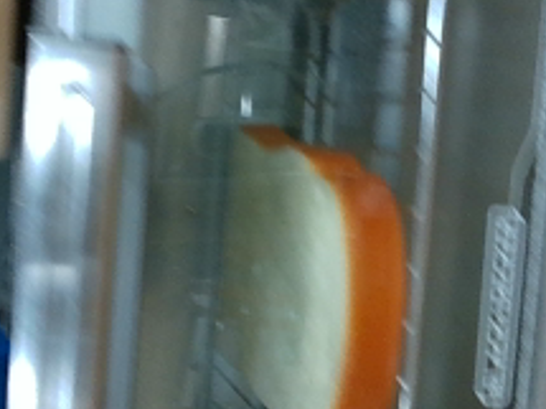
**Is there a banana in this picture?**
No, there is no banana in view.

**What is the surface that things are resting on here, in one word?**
Rack

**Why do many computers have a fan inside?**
The fan moves air through the computer to keep its parts from overheating.

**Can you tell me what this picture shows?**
A blurry, sideways close-up shows a pale slice of bread with an orange-brown crust on a wire rack inside what looks like a small metal oven.

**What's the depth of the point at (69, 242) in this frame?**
18.4 cm.

